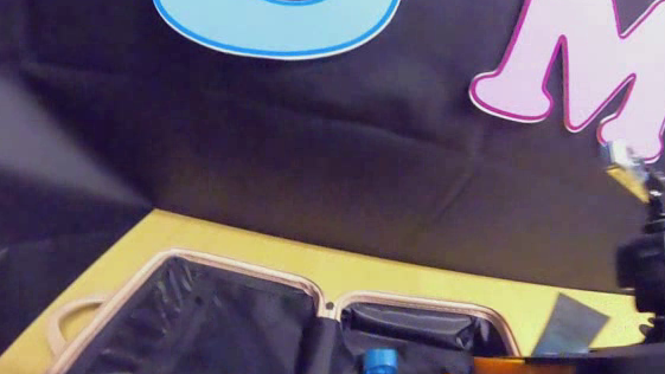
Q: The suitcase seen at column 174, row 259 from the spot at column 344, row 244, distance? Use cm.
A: Around 28.1 cm.
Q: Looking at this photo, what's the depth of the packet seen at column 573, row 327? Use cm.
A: Roughly 53.6 cm.
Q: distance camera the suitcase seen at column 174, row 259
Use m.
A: About 0.461 m from the camera.
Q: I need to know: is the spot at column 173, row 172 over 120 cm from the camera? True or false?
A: False.
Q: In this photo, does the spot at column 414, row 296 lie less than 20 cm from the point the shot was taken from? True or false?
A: False.
